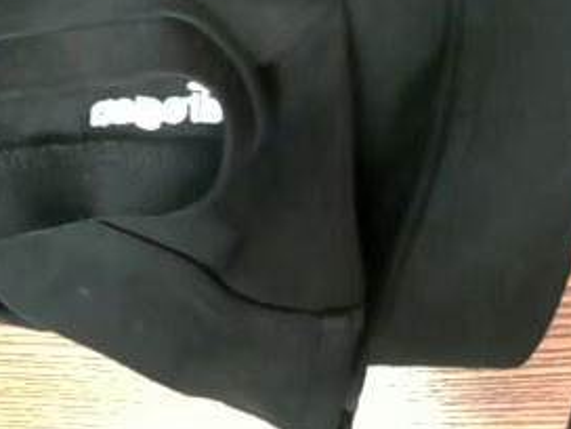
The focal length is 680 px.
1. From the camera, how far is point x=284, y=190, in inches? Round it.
It's 8 in away.
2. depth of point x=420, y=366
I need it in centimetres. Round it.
The depth is 24 cm.
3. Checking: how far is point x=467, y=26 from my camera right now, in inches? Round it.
It's roughly 8 in from the lens.
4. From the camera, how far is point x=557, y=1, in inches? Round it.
8 in or so.
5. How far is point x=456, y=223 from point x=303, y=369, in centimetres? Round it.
My estimate is 7 cm.
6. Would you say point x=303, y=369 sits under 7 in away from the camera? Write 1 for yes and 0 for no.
0
